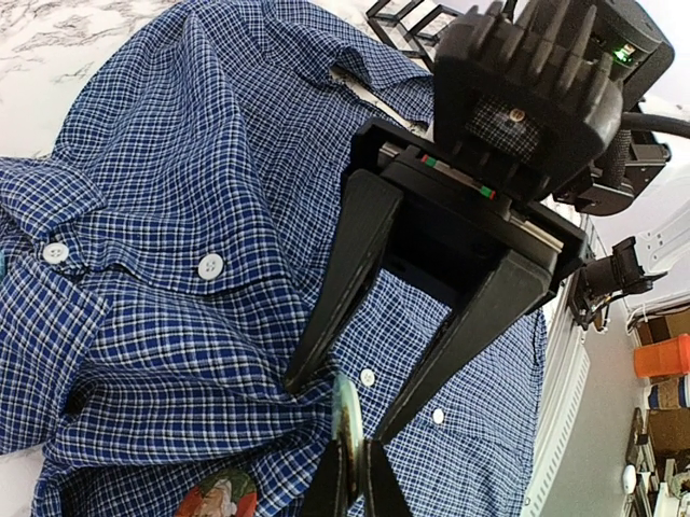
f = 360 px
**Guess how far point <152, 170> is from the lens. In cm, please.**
19.0

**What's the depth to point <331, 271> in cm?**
12.0

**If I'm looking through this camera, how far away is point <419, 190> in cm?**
12.1

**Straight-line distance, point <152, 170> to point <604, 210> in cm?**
28.0

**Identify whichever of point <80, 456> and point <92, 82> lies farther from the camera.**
point <92, 82>

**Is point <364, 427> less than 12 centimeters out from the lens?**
No

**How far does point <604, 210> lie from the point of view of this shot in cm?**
19.1

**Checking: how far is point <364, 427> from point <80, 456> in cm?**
18.1

